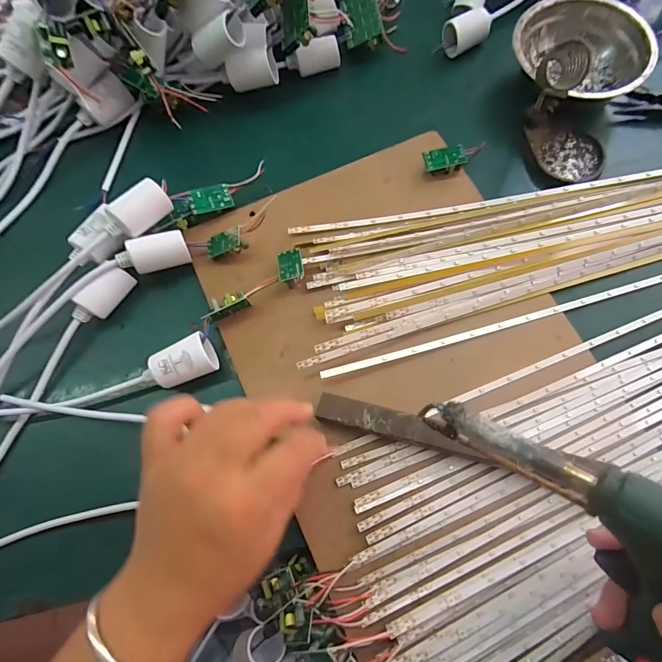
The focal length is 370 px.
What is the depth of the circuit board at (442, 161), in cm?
35.1
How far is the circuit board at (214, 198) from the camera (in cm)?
33.2
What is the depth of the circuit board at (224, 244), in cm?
32.1
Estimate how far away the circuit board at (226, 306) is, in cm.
30.5
